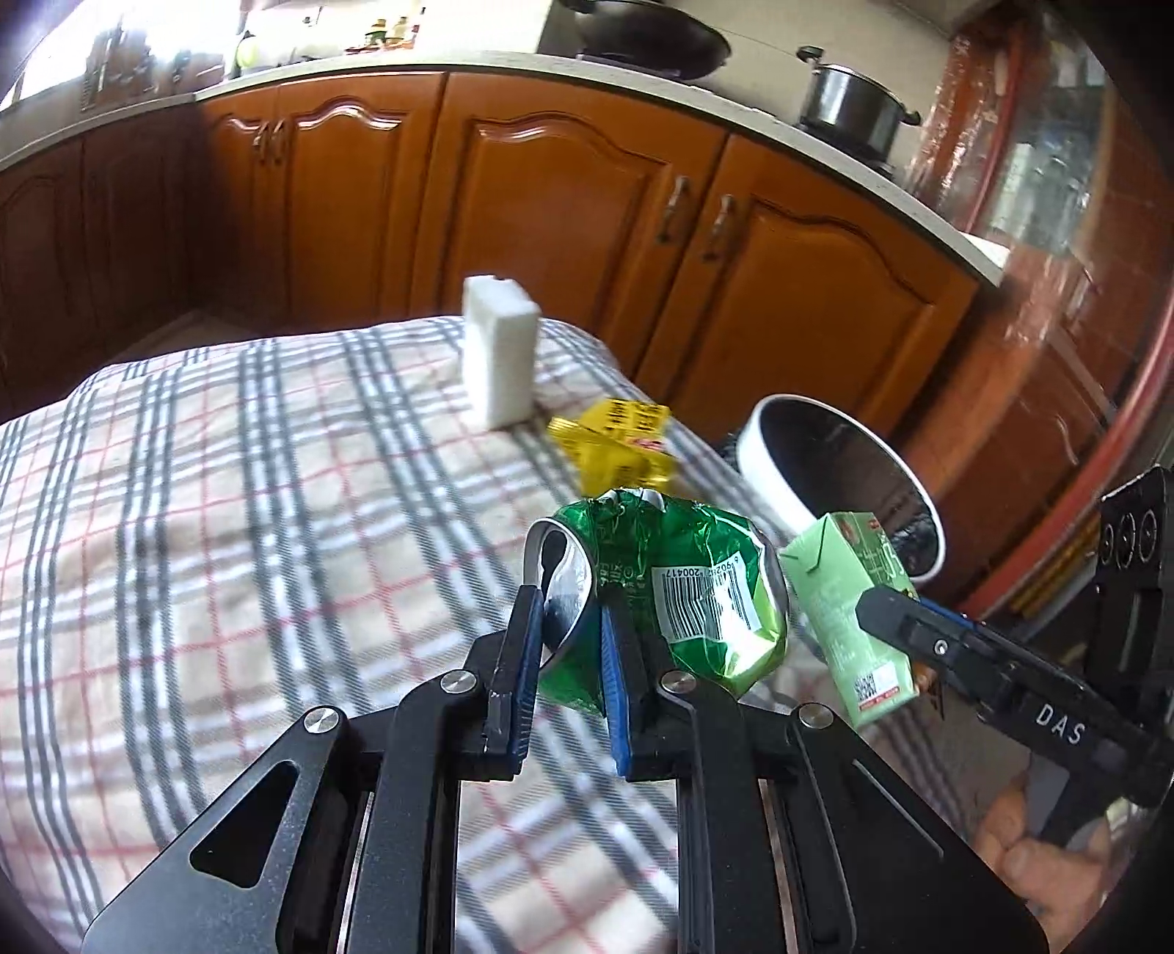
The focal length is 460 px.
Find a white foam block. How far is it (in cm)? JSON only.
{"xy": [499, 352], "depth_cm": 22.7}
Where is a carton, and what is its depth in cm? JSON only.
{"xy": [851, 609], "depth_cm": 14.4}
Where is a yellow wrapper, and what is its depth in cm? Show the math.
Position in the image: (616, 439)
Endpoints: (560, 451), (665, 443)
Span in the image = √((665 - 560)² + (451 - 443)²) = 105 px
Actual span ≈ 5.5 cm
Distance from the camera = focal length · actual span / span in the image = 460 · 5.5 / 105 = 24.1 cm
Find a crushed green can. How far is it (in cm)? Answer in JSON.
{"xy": [682, 587], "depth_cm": 13.0}
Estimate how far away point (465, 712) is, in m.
0.073
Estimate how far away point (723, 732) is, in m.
0.064
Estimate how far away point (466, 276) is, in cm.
73.1
